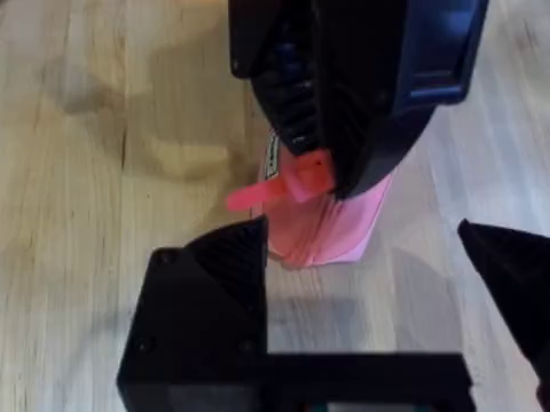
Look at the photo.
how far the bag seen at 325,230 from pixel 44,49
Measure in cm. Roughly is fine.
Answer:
28
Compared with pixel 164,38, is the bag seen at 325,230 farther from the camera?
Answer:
no
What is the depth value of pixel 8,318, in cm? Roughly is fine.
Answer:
27
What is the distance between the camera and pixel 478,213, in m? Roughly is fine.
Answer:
0.31
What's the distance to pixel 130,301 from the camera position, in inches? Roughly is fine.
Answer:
11
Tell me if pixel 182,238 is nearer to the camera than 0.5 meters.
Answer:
yes
